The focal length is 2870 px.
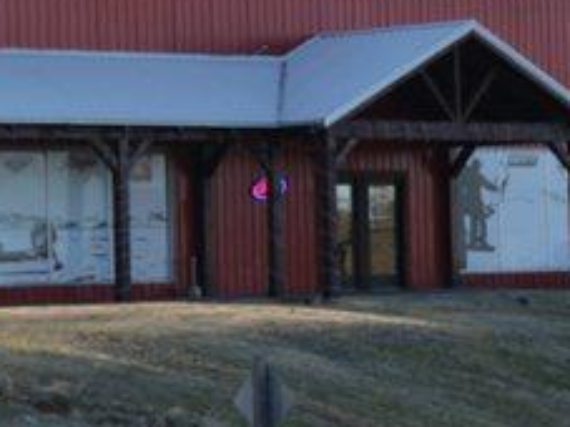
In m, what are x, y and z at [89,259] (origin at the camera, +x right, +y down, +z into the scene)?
(-2.84, 0.67, 41.74)

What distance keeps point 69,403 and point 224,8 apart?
16758 mm

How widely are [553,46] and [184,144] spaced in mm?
7951

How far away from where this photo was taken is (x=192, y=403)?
29123mm

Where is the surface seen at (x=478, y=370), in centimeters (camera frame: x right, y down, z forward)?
(238, 193, 3526)

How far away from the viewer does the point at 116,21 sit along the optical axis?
42.3 metres

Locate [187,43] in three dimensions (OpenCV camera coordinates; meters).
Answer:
(-1.48, -2.55, 43.19)

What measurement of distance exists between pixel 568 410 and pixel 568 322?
213 inches

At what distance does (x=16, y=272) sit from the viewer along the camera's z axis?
40.9m

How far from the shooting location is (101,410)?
27831mm

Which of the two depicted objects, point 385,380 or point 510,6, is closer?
point 385,380

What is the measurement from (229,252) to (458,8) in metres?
6.23

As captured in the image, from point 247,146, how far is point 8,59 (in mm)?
4038

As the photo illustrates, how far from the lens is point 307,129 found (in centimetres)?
4058

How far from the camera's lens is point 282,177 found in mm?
43485

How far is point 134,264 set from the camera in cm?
4242

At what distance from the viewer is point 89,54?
41.8m

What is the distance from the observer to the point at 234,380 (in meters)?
30.9

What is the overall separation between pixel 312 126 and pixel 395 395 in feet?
28.3

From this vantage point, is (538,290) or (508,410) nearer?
(508,410)
